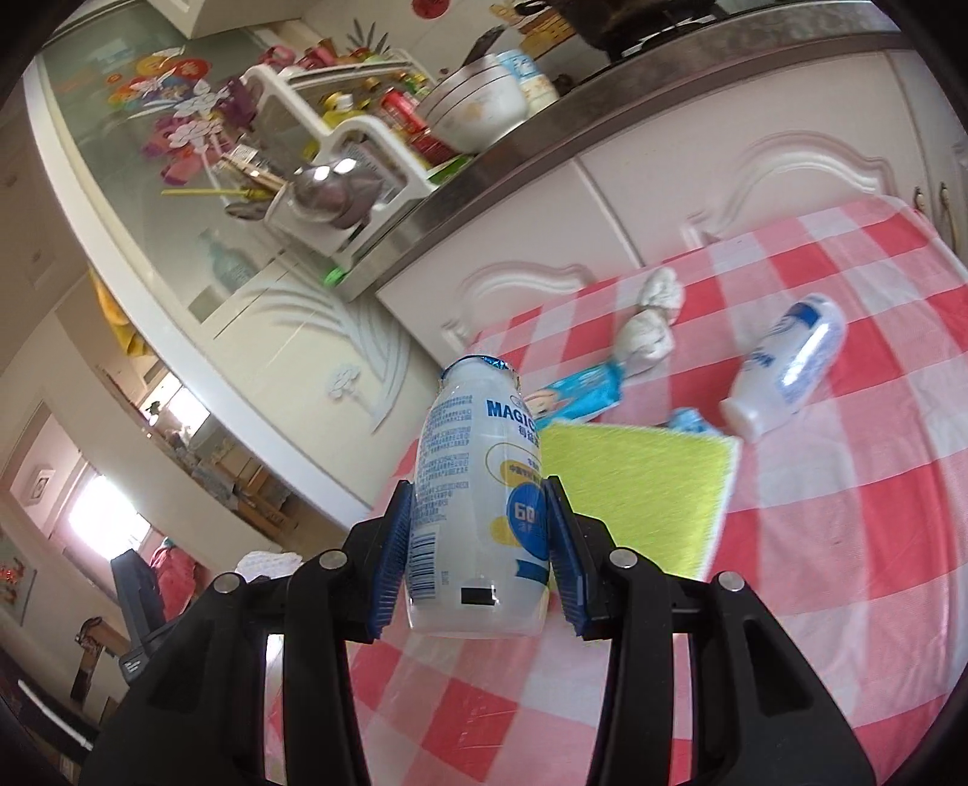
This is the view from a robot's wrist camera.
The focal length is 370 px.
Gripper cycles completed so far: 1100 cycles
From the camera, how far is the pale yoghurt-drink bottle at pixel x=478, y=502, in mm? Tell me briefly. Estimated at 93 millimetres.
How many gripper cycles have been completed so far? The gripper has completed 1100 cycles so far.
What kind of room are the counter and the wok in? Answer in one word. Kitchen
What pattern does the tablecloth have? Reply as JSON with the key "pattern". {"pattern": "checked"}
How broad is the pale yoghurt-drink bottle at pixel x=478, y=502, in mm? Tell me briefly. Just about 37 millimetres.
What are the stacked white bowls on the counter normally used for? They are normally used for holding and serving food.
